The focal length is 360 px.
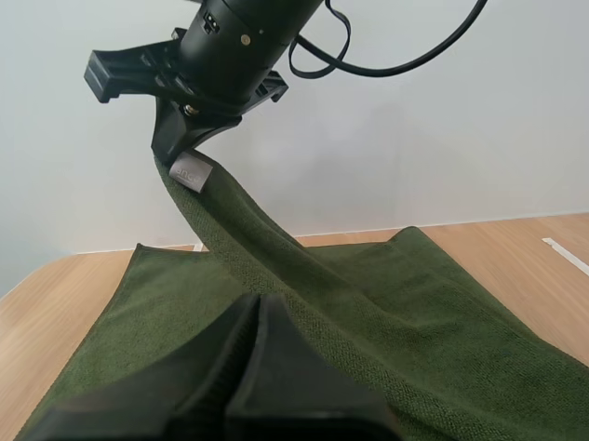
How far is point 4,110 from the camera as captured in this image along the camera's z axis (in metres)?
0.423

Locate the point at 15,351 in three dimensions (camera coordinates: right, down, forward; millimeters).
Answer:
(-267, 125, 347)

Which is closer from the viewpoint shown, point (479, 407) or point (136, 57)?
point (136, 57)

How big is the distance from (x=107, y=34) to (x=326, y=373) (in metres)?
0.445

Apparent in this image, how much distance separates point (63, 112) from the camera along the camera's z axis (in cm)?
42.5

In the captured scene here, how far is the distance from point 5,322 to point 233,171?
11.70 inches

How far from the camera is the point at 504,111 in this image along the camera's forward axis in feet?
1.402

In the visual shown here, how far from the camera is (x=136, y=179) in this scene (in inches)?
18.29

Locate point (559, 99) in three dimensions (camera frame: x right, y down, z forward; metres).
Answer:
(0.317, -0.145, 0.421)

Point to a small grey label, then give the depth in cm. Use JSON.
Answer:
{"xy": [192, 171], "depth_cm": 28.4}

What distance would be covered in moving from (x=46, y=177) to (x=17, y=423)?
0.299 m

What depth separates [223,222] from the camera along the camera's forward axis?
0.297 meters

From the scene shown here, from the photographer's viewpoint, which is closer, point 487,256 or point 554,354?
point 554,354

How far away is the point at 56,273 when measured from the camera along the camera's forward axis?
0.472 meters

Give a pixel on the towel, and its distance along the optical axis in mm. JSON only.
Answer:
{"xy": [433, 314], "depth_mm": 334}

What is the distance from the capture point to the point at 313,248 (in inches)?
18.26

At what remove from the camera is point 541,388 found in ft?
0.836

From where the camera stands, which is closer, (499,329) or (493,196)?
(499,329)

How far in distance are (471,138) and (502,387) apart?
0.297 meters
